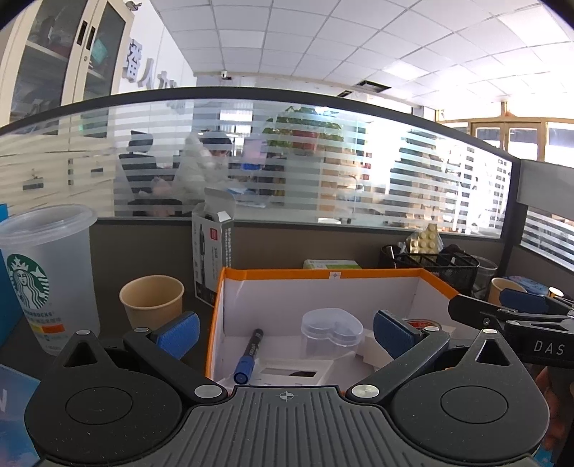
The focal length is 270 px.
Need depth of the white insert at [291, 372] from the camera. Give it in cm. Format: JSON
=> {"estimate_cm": 24.1}
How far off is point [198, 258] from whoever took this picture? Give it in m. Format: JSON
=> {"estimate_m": 0.403}
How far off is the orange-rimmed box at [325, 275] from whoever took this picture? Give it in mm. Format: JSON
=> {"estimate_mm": 336}
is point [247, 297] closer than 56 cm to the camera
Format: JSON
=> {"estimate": true}
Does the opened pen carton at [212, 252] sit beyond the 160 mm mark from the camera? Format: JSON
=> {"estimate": true}
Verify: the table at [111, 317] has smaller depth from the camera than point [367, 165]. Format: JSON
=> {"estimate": true}
